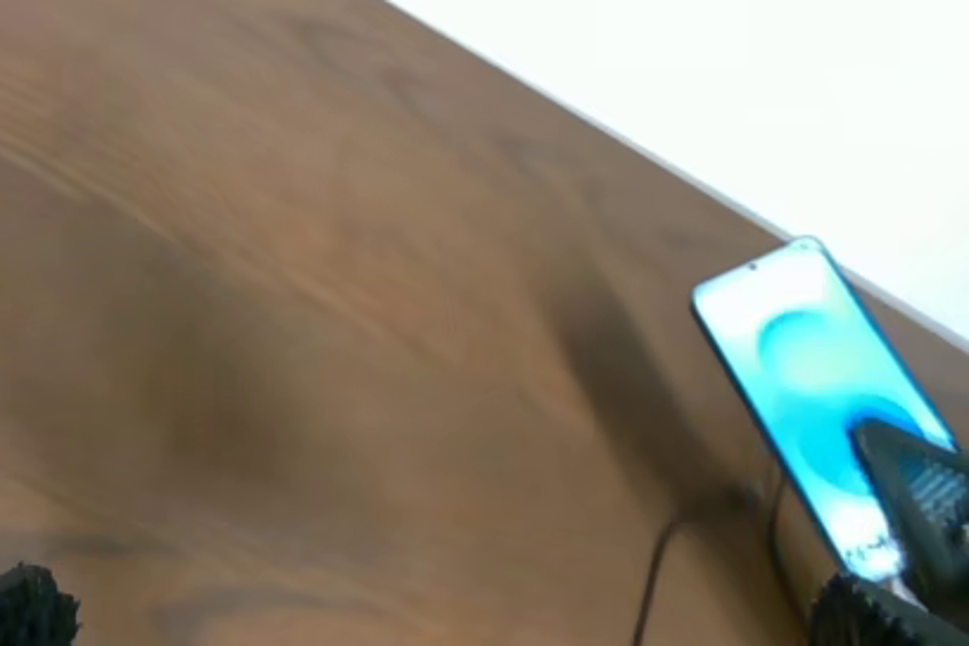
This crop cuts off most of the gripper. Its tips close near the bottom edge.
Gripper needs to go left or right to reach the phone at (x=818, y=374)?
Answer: Looks like right.
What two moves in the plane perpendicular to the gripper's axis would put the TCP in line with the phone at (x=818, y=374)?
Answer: Shift 7.0in right and 4.0in down.
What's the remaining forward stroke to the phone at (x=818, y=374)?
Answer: The phone at (x=818, y=374) is 9.9in ahead.
